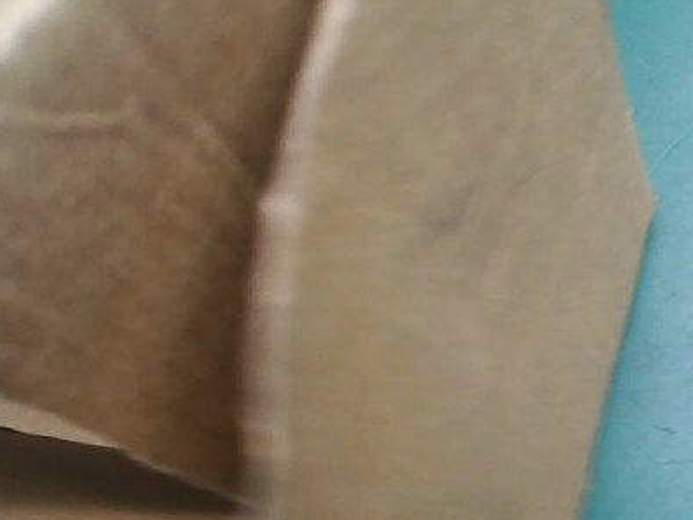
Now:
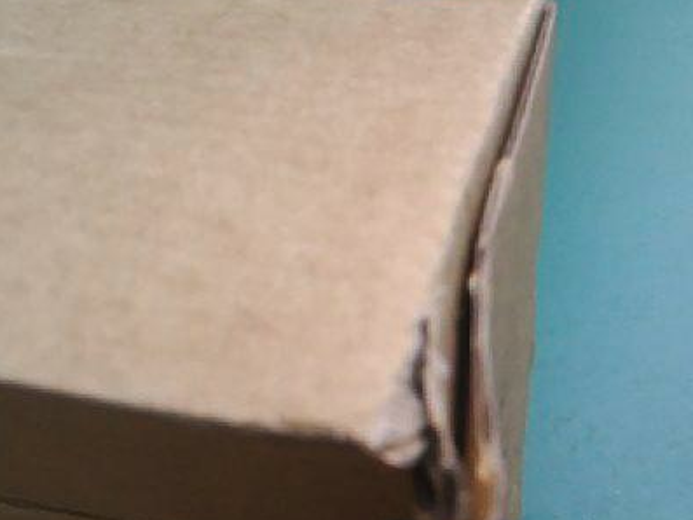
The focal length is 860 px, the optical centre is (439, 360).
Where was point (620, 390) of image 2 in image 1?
out of view
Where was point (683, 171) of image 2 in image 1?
out of view
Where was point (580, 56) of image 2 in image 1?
out of view
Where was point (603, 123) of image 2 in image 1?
out of view
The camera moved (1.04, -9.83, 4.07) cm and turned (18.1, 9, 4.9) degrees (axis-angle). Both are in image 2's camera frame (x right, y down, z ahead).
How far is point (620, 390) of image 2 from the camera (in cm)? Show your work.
In image 1: out of view, so can't triangulate
Estimated depth ≈ 28.9 cm
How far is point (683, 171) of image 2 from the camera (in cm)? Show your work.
In image 1: out of view, so can't triangulate
Estimated depth ≈ 32.9 cm
